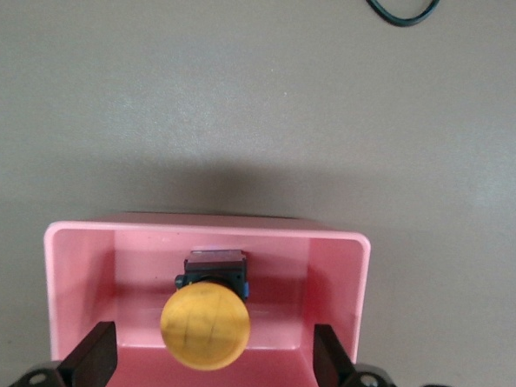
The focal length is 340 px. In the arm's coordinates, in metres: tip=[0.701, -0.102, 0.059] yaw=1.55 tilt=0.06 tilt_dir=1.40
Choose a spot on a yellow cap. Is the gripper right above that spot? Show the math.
Yellow cap: at (205, 326)
Going straight down, the gripper lands at: (218, 332)
Gap right in the picture ≈ -0.005 m
Gap up in the picture ≈ 0.016 m
Picture right, in the arm's axes = (cos(yaw), sin(yaw)) = (cos(1.55), sin(1.55)) = (0.021, 1.000)
Picture up, in the arm's axes = (-sin(yaw), cos(yaw)) = (-1.000, 0.021)
Move = gap right × picture right + gap up × picture up = -0.005 × (0.021, 1.000) + 0.016 × (-1.000, 0.021) = (-0.016, -0.005) m
New position = tip + move = (0.701, -0.102) + (-0.016, -0.005) = (0.685, -0.107) m
Distance to move = √((-0.016)² + (-0.005)²) = 0.017 m
Lined up (within 0.02 m)? 0.017 < 0.02, so yes
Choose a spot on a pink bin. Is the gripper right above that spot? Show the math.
Pink bin: at (208, 227)
Going straight down, the gripper lands at: (218, 332)
Gap right in the picture ≈ -0.003 m
Gap up in the picture ≈ 0.053 m
Picture right, in the arm's axes = (cos(yaw), sin(yaw)) = (cos(1.55), sin(1.55)) = (0.021, 1.000)
Picture up, in the arm's axes = (-sin(yaw), cos(yaw)) = (-1.000, 0.021)
Move = gap right × picture right + gap up × picture up = -0.003 × (0.021, 1.000) + 0.053 × (-1.000, 0.021) = (-0.053, -0.002) m
New position = tip + move = (0.701, -0.102) + (-0.053, -0.002) = (0.648, -0.104) m
Distance to move = √((-0.053)² + (-0.002)²) = 0.053 m
Lined up (within 0.02 m)? 0.053 ≥ 0.02, so no
